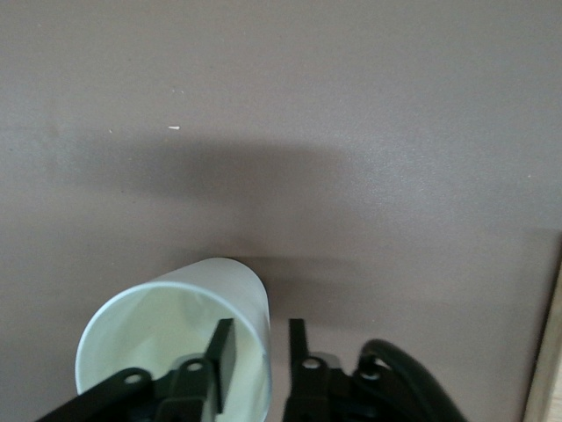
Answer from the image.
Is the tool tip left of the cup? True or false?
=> False.
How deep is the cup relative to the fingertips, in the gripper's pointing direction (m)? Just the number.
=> 0.025
